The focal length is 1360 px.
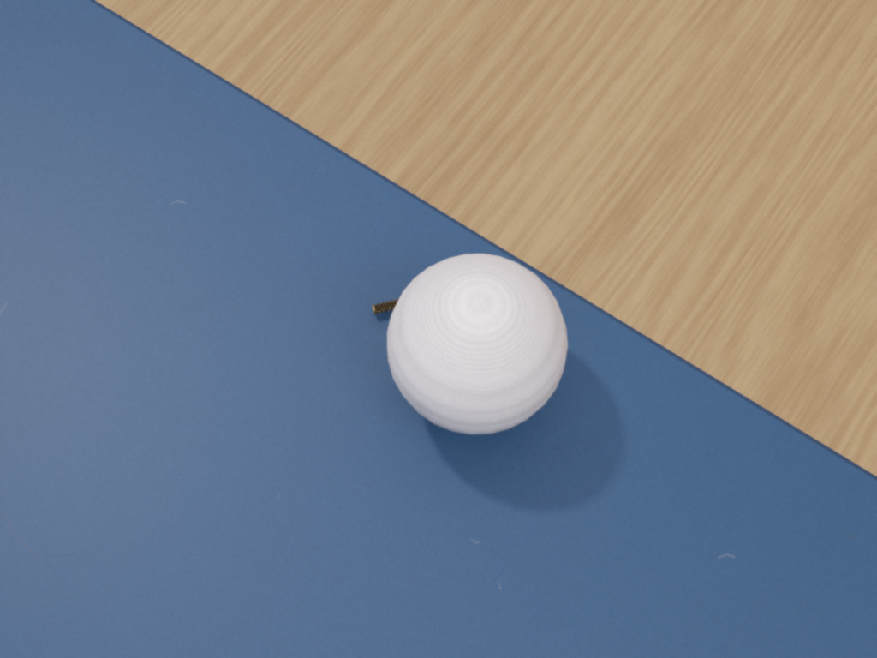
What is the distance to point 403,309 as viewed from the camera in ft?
1.044

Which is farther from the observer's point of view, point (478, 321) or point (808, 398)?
point (808, 398)

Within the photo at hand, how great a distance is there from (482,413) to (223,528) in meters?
0.071

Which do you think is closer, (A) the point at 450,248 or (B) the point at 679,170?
(A) the point at 450,248

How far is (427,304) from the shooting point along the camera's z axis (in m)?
0.312

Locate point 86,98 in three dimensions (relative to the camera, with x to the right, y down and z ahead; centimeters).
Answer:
(-10.0, -6.6, 38.6)

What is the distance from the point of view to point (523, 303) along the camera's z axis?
1.022 ft

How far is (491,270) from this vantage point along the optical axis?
1.034ft

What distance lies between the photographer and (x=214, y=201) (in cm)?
37.1

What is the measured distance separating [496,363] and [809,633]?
99mm

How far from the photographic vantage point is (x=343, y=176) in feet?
1.229

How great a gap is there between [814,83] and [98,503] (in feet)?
3.960

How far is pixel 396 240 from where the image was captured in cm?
36.6

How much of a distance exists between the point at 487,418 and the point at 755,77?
1.171 metres

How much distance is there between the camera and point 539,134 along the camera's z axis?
1376 mm

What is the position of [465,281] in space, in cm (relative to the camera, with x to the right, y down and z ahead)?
(0.6, -1.1, 31.2)
